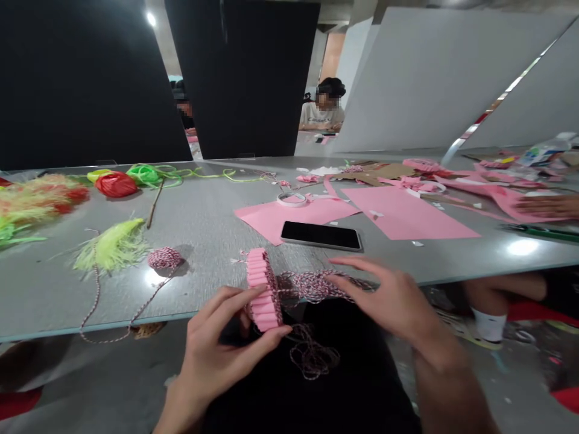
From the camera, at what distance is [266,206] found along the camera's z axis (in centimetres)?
54.8

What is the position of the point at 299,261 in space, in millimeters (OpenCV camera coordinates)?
(17, 116, 382)

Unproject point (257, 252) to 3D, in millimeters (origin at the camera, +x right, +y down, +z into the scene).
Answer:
(-49, 71, 283)

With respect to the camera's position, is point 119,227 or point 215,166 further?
point 215,166

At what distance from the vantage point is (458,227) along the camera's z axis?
1.853 ft

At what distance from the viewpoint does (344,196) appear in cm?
65.6

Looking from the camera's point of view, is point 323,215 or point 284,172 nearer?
point 323,215

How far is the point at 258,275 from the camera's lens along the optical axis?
0.772ft

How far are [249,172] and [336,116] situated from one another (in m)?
1.81

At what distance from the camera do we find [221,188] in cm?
64.3

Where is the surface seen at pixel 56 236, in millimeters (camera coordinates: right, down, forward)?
(-578, 64, 379)

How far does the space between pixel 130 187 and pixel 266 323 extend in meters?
0.66

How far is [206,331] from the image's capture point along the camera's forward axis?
17.2 centimetres

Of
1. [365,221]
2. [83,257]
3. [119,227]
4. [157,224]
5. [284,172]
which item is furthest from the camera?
[284,172]

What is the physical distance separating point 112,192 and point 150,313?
518 millimetres

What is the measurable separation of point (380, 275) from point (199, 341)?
0.22 metres

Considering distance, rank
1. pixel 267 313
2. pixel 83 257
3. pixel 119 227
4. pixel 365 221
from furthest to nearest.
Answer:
pixel 365 221, pixel 119 227, pixel 83 257, pixel 267 313

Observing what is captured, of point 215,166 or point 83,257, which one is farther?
point 215,166

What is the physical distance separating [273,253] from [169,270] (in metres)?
0.20

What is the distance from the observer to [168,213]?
483 mm

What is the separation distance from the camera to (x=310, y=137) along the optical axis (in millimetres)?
1576

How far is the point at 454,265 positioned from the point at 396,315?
291 millimetres

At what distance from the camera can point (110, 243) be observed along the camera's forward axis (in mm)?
340
